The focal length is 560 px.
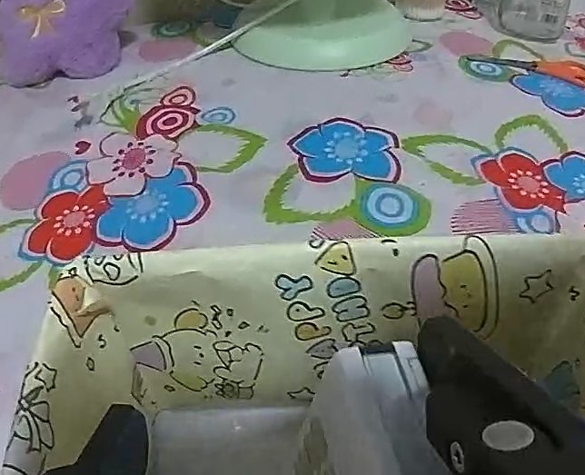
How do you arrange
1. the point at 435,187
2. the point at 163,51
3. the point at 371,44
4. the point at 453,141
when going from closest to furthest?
the point at 435,187, the point at 453,141, the point at 371,44, the point at 163,51

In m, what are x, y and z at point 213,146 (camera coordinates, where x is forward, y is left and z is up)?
(0.388, 0.056, 0.064)

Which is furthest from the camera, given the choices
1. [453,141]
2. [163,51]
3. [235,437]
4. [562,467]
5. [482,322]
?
[163,51]

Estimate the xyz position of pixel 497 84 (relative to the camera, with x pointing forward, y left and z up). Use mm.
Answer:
(450, -177, 134)

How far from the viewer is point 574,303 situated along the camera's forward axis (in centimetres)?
18.9

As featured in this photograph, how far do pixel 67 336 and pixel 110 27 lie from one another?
0.396 metres

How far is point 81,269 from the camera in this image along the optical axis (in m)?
0.170

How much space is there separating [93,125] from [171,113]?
0.210ft

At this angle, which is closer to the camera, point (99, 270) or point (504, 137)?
point (99, 270)

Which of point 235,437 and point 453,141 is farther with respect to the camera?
point 453,141

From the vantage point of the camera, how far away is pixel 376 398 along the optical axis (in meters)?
0.114

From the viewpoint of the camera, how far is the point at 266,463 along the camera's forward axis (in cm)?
21.2

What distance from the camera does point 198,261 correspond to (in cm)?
17.3

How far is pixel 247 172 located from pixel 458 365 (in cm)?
28.4

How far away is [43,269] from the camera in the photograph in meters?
0.308

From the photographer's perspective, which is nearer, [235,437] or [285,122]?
[235,437]

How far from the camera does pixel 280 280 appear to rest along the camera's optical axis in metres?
0.176

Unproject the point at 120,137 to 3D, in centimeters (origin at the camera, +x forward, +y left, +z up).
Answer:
(40.2, 12.9, 7.6)

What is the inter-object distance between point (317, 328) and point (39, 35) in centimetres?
40.8

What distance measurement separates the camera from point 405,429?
110 millimetres

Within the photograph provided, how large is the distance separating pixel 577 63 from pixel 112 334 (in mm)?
510

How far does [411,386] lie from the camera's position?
115 mm

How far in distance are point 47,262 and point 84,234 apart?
1.15 inches
